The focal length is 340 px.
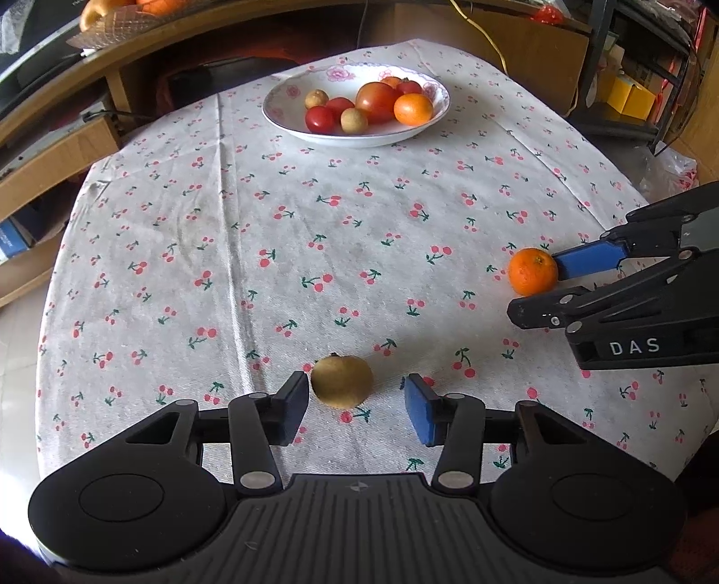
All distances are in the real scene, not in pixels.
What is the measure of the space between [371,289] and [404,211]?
71 millimetres

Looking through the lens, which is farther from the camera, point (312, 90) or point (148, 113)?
point (148, 113)

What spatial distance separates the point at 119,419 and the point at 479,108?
44.5cm

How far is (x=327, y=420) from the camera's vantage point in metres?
0.164

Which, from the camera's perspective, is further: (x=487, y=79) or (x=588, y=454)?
(x=487, y=79)

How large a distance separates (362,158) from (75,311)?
0.901ft

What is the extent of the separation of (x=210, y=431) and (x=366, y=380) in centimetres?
7.7

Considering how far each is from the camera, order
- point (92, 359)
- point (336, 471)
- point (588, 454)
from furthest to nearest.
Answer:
point (92, 359) → point (336, 471) → point (588, 454)

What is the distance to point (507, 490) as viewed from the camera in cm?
5.4

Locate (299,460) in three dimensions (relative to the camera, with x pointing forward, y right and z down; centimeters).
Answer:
(15.3, -3.0, 7.9)

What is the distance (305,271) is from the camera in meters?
0.211

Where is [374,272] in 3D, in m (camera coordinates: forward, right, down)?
(0.211, 0.010, -0.019)

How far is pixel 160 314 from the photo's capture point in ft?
0.642

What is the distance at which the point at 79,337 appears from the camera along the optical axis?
183 millimetres

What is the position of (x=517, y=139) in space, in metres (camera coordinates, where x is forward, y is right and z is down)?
(0.292, 0.166, -0.171)

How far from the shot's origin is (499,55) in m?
0.413

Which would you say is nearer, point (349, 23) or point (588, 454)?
point (588, 454)

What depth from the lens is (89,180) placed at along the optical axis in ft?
0.954

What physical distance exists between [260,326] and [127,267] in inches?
5.23

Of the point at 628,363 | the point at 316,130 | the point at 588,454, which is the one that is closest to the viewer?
the point at 588,454

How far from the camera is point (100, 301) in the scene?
0.200 meters

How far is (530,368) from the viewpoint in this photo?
0.573 ft

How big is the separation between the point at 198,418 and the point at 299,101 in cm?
34.0
